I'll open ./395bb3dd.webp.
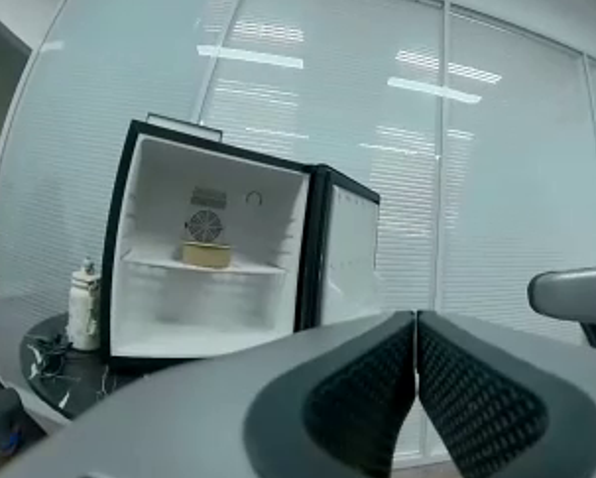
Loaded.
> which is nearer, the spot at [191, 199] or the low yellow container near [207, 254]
the low yellow container near [207, 254]
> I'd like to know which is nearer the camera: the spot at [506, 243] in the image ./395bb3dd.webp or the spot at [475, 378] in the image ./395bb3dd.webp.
the spot at [475, 378] in the image ./395bb3dd.webp
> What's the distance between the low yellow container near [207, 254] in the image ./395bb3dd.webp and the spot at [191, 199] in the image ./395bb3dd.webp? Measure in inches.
8.4 in
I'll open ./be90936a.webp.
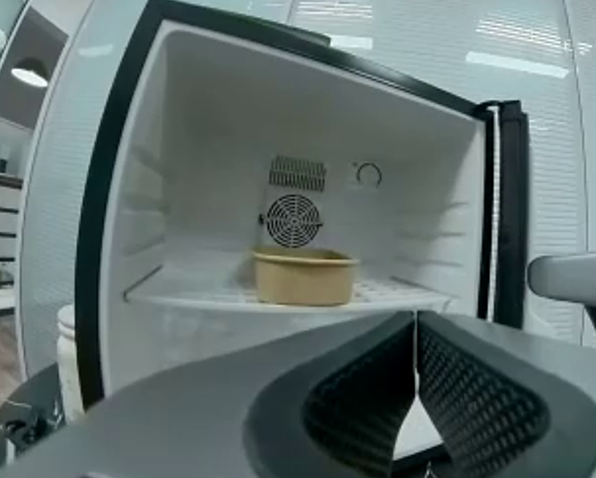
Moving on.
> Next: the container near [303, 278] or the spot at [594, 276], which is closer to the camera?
the spot at [594, 276]
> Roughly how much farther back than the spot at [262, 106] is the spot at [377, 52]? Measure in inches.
18.2 in
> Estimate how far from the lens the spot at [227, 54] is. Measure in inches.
10.2 in
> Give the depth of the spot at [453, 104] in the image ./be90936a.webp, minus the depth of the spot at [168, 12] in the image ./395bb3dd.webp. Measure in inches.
-37.9 in
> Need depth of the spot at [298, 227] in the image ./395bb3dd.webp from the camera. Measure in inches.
29.0 in
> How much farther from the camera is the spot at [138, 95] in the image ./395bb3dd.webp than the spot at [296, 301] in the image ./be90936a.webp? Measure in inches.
38.1 in
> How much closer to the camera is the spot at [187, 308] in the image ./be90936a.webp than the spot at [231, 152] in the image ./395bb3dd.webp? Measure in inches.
13.6 in
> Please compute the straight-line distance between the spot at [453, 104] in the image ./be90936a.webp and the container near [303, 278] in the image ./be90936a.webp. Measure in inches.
10.5 in
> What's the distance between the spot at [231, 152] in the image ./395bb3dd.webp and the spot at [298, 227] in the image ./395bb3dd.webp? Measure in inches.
9.1 in
